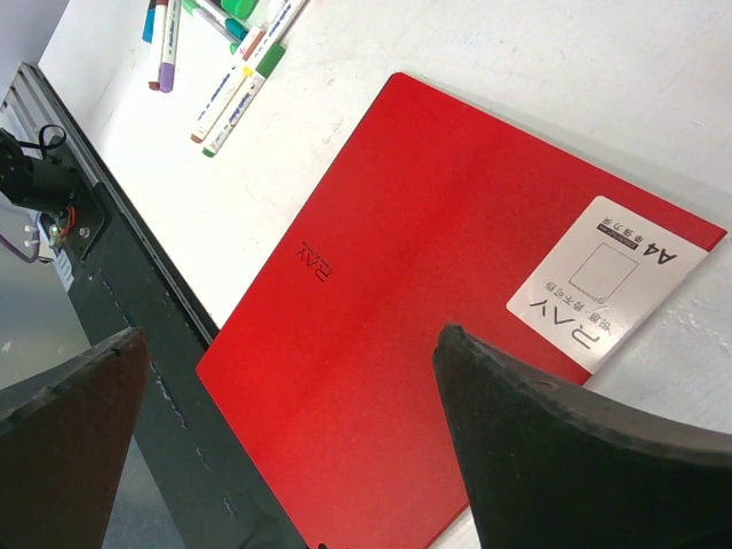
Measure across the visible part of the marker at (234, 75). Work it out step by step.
Actual span ≈ 12.2 cm
Edges: (196, 142), (260, 30)
Span in pixels = sqrt((260 - 196)^2 + (142 - 30)^2) = 129 px
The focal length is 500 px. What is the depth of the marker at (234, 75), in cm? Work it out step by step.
Depth = focal length * actual span / span in pixels = 500 * 12.2 / 129 = 47.3 cm
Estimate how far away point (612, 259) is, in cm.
26.3
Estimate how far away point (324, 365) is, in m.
0.369
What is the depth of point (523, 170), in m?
0.301
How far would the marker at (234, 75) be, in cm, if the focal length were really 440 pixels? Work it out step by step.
Depth = focal length * actual span / span in pixels = 440 * 12.2 / 129 = 41.6 cm
